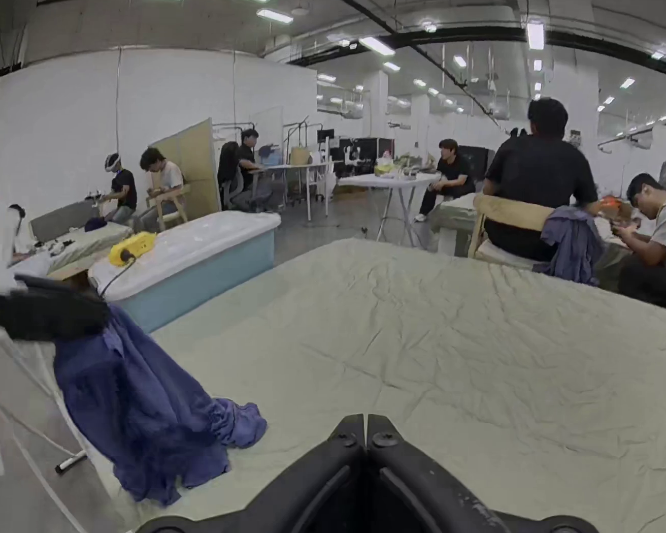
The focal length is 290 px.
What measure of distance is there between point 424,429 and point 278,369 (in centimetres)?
29.2

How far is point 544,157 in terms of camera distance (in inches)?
37.54

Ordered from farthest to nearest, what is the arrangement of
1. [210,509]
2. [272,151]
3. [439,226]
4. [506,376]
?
[272,151]
[439,226]
[506,376]
[210,509]

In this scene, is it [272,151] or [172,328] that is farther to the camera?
[272,151]

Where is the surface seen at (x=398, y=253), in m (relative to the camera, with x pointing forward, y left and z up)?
(1.068, -0.245, 0.052)

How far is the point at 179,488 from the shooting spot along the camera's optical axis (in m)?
0.292

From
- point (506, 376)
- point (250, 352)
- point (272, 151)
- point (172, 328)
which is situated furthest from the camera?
point (272, 151)

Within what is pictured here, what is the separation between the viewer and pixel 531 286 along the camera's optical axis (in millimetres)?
757

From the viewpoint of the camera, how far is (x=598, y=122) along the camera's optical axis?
364.5cm

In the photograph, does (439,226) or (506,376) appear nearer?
(506,376)

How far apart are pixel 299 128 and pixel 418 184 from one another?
4291 mm

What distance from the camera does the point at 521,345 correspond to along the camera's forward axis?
0.515 m

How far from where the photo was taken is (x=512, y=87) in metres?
5.456

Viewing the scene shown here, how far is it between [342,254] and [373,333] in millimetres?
504

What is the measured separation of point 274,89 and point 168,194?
3.901 m

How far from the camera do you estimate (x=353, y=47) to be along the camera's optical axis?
226.47 inches

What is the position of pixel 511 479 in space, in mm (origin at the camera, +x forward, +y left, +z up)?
(261, -233, -284)

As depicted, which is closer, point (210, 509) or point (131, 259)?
point (210, 509)

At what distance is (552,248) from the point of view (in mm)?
949

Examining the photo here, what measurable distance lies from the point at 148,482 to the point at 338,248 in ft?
3.234

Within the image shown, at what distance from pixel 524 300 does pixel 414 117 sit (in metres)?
8.045

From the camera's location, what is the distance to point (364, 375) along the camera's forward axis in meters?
0.498

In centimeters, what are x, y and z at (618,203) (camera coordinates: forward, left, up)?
(380.5, -571.5, 150.2)
